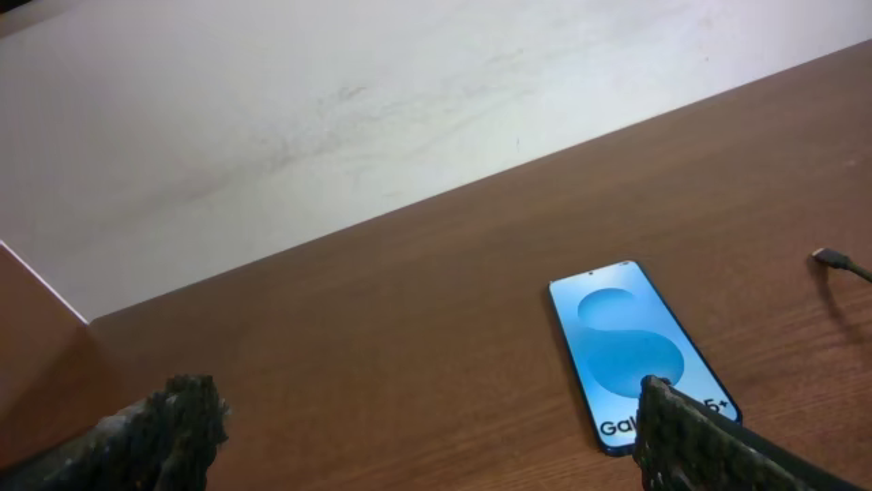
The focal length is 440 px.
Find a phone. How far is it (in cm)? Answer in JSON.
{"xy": [628, 341], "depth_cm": 29.8}
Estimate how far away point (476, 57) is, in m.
0.55
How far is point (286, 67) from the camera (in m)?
0.54
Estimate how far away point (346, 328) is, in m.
0.43
